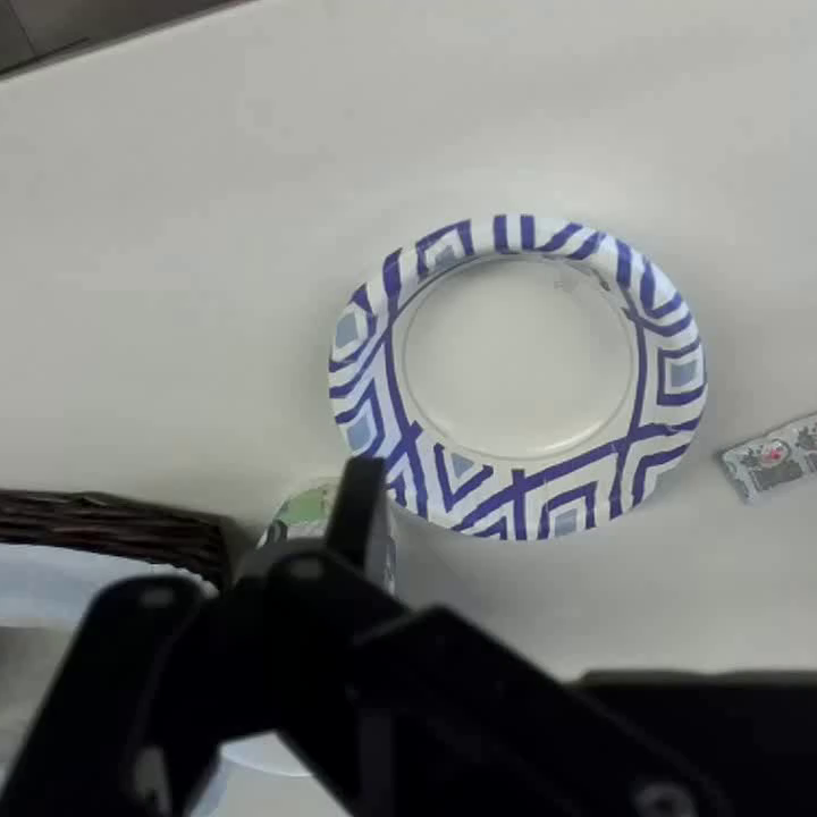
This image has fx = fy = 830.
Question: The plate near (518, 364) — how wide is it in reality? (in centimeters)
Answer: Maybe 14.7 centimeters.

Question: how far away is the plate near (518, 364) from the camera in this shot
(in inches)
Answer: Around 14.2 inches.

